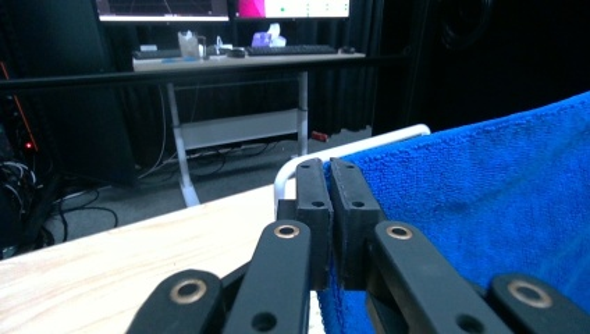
The spot at (x=64, y=88) to the blue towel near (x=487, y=202), how far (meters)? Round it. Return JSON.
Answer:
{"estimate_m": 1.1}
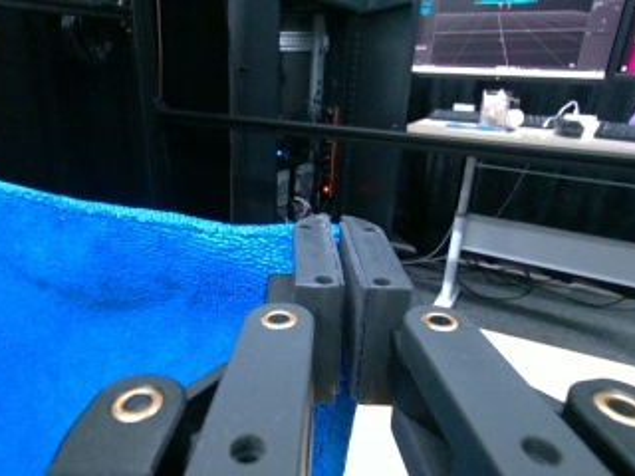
The spot at (x=489, y=112) to the spot at (x=272, y=90), how far (meters)? Round it. Return JSON.
Answer:
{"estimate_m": 0.8}
